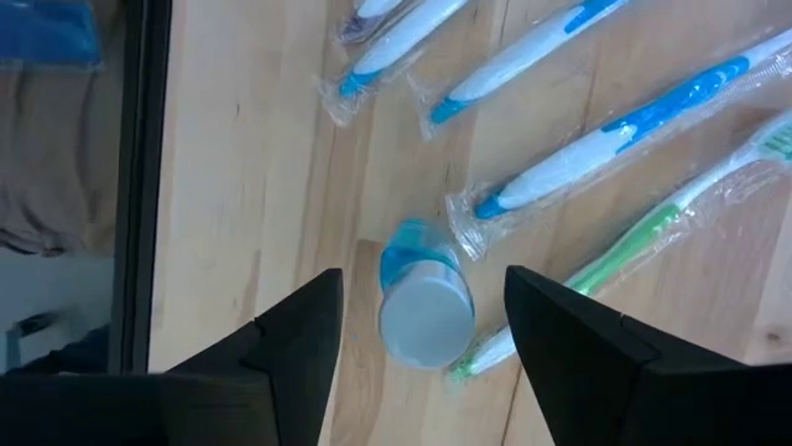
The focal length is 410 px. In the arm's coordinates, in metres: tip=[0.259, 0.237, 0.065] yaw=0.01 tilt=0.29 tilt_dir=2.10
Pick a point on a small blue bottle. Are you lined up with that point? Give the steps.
Small blue bottle: pixel (427, 311)
Going straight down, the gripper lands at: (432, 287)
Gap right in the picture ≈ 0.000 m
Gap up in the picture ≈ -0.002 m
Picture right, in the arm's axes = (cos(yaw), sin(yaw)) = (cos(0.01), sin(0.01)) = (1.000, 0.010)
Picture up, in the arm's axes = (-sin(yaw), cos(yaw)) = (-0.010, 1.000)
Move = gap right × picture right + gap up × picture up = 0.000 × (1.000, 0.010) + (-0.002) × (-0.010, 1.000) = (0.000, -0.002) m
New position = tip + move = (0.259, 0.237) + (0.000, -0.002) = (0.259, 0.235) m
Distance to move = √(0.000² + (-0.002)²) = 0.002 m
Lined up (within 0.02 m)? 0.002 < 0.02, so yes
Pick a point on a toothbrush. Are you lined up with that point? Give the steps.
Toothbrush: pixel (606, 143)
Going straight down, the gripper lands at: (432, 287)
Gap right in the picture ≈ 0.067 m
Gap up in the picture ≈ 0.044 m
Picture right, in the arm's axes = (cos(yaw), sin(yaw)) = (cos(0.01), sin(0.01)) = (1.000, 0.010)
Picture up, in the arm's axes = (-sin(yaw), cos(yaw)) = (-0.010, 1.000)
Move = gap right × picture right + gap up × picture up = 0.067 × (1.000, 0.010) + 0.044 × (-0.010, 1.000) = (0.067, 0.045) m
New position = tip + move = (0.259, 0.237) + (0.067, 0.045) = (0.326, 0.282) m
Distance to move = √(0.067² + 0.045²) = 0.081 m
Lined up (within 0.02 m)? 0.081 ≥ 0.02, so no
